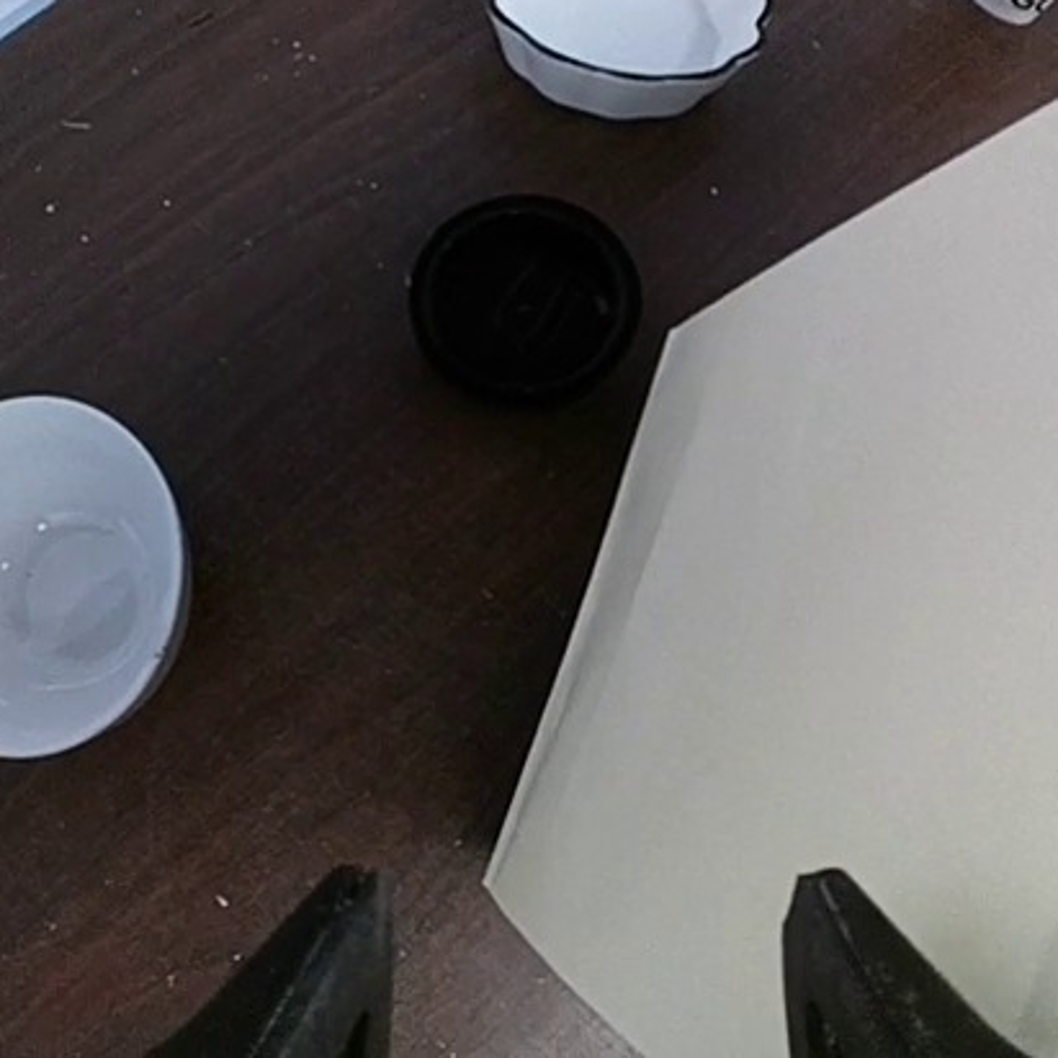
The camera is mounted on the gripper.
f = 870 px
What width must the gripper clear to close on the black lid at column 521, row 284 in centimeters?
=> 8.8
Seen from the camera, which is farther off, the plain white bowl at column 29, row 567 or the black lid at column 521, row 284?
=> black lid
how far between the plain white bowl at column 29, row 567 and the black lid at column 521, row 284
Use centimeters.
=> 22.0
